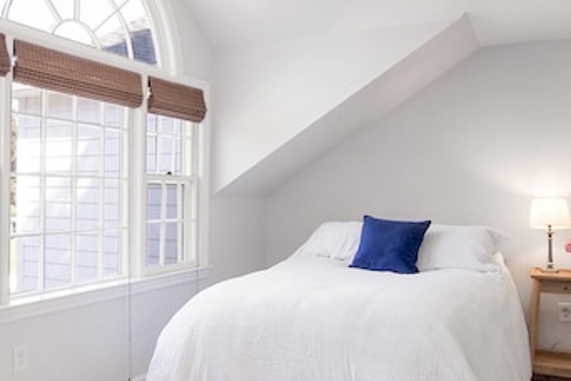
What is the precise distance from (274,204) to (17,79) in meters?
2.46

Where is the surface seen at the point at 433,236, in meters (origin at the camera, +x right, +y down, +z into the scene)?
(0.90, 0.28, 3.53)

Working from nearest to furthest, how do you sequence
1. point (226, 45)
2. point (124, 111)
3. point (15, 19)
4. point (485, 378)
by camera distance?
point (485, 378) < point (15, 19) < point (124, 111) < point (226, 45)

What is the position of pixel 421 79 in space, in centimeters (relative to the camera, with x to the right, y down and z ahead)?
(94, -77, 401)

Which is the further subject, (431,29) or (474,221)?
(474,221)

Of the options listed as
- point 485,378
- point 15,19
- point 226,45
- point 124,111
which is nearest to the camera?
point 485,378

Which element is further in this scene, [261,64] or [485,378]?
[261,64]

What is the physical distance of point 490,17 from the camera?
3455 mm

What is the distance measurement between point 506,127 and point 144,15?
8.13 feet

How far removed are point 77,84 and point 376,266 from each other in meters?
1.89

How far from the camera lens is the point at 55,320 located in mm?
2803

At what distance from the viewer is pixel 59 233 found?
2.94 metres

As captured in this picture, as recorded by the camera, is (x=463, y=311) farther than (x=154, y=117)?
No

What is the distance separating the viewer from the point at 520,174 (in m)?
3.91

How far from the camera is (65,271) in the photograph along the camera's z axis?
123 inches

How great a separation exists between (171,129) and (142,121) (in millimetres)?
442

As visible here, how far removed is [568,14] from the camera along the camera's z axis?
340cm

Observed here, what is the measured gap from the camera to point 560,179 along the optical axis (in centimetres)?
380

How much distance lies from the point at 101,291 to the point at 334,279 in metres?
1.24

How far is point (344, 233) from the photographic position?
3839mm

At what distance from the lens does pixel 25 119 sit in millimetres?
3068

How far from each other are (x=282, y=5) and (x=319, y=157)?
1.32 metres

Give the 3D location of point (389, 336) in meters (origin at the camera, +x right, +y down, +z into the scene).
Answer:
(0.40, 0.56, 2.21)
